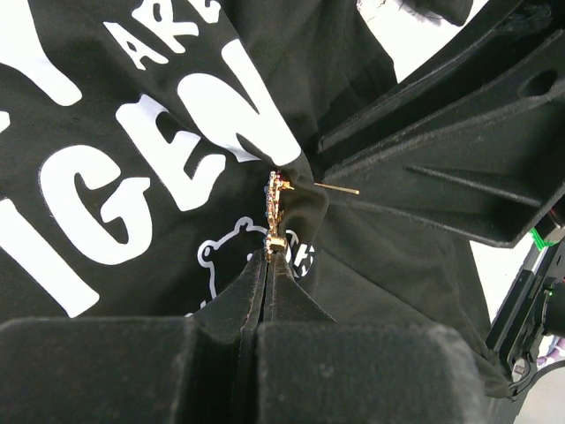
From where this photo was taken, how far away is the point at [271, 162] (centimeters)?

About 13 cm.

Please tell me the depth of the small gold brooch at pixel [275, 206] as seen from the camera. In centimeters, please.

About 13 cm.

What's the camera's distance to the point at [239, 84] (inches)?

About 5 in.

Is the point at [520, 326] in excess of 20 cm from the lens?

Yes.

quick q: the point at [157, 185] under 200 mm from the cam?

Yes.

